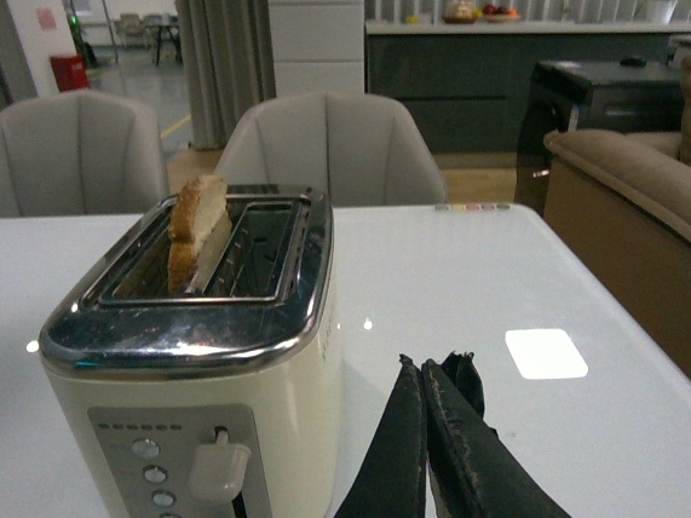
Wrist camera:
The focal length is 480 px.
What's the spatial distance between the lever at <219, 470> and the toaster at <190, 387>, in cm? 4.2 centimeters
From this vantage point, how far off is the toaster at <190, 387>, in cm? 23.0 centimeters
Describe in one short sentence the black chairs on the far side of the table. The chairs on the far side of the table are light grey or beige, not black.
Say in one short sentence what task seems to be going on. The robot seems to be making toast, either loading or unloading the toaster.
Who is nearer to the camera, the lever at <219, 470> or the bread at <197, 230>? The lever
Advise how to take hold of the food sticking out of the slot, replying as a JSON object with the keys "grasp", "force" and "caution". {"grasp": "pinch the exposed upper part across its flat faces", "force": "gentle, so it does not crumble", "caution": "lift straight up and avoid touching the metal rim, which may be hot"}
